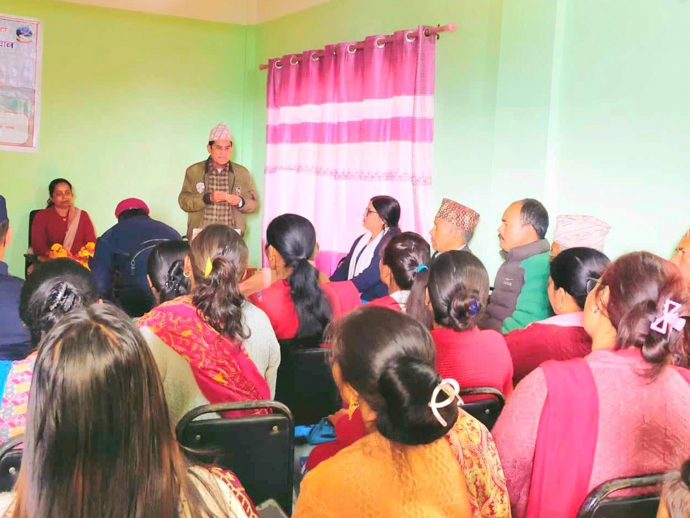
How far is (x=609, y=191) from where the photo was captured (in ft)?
11.0

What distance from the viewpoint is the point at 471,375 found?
2.13 m

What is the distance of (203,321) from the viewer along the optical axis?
78.0 inches

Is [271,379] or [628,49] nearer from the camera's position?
[271,379]

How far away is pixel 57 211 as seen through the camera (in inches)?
210

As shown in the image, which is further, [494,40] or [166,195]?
[166,195]

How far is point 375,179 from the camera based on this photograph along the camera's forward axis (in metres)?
4.60

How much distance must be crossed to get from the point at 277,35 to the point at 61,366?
547 centimetres

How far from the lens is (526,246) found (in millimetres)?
3377

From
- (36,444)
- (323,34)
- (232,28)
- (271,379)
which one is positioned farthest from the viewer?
(232,28)

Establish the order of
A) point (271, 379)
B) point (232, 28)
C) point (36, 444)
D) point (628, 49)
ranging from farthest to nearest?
point (232, 28) → point (628, 49) → point (271, 379) → point (36, 444)

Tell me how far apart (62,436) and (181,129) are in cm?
553

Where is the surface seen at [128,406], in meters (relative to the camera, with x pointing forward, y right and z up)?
(0.85, -0.26, -0.18)

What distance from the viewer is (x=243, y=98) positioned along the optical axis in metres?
6.37

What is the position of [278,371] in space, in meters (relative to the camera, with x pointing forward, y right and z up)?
(2.56, -0.24, -0.40)

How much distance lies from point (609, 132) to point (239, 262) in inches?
77.9

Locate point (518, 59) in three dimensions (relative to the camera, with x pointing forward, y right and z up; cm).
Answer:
(368, 87, 101)

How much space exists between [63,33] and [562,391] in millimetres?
5181

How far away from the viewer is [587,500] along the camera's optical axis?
136 centimetres

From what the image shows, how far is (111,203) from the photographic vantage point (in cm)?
583

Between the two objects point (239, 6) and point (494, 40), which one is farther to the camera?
point (239, 6)

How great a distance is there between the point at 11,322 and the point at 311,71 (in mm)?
3527

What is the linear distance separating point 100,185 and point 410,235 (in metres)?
3.53
